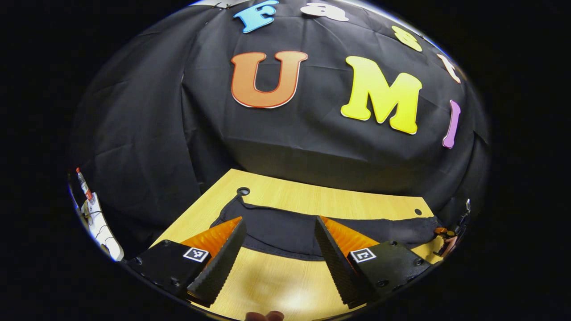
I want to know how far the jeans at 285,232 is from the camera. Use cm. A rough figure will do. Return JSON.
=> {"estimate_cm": 37}
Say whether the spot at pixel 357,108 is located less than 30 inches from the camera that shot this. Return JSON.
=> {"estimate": true}
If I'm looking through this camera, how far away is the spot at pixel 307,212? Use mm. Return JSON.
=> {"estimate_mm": 462}
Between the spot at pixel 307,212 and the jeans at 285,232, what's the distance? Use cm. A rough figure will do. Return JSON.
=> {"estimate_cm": 12}
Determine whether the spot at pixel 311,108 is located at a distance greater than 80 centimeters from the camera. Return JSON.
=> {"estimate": false}
